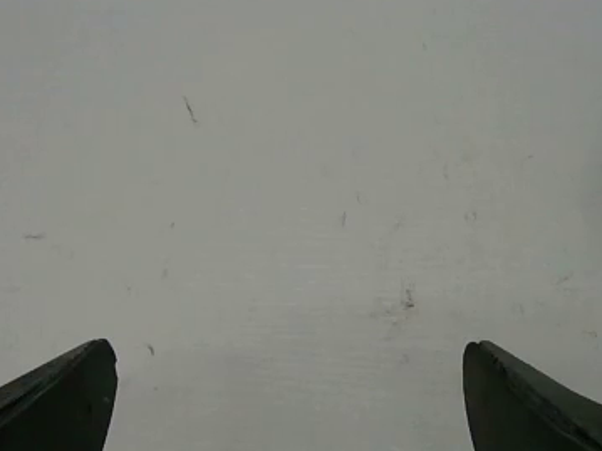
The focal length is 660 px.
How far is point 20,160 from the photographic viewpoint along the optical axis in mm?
291

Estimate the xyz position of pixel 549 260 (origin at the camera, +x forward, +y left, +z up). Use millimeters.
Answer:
(248, -94, -14)

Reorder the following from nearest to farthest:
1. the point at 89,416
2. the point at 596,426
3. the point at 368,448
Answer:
the point at 596,426, the point at 89,416, the point at 368,448

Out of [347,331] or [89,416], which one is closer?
[89,416]

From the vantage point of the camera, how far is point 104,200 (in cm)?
27.6

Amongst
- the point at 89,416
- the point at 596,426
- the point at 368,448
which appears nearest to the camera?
the point at 596,426

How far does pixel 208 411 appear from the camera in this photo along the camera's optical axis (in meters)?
0.223

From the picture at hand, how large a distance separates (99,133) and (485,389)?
223 mm

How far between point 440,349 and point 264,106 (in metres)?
0.136

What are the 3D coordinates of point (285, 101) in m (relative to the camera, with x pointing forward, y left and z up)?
(0.301, 0.007, 0.055)

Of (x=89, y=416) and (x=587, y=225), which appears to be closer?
(x=89, y=416)

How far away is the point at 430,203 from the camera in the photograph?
266 mm

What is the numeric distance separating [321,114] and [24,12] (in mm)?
170

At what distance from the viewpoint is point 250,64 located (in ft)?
1.036

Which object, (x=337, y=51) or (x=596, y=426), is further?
(x=337, y=51)

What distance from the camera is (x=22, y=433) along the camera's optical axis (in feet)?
0.332

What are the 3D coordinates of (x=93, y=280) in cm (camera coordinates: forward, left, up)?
(25.4, 8.0, -2.2)

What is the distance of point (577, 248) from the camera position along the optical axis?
0.251 meters

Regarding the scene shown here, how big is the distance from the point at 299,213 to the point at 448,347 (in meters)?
0.080

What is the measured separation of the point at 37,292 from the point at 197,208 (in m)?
0.070

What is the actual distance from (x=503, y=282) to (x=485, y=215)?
0.100 ft

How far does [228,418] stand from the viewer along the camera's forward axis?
22.1 cm

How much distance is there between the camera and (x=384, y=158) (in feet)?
0.918
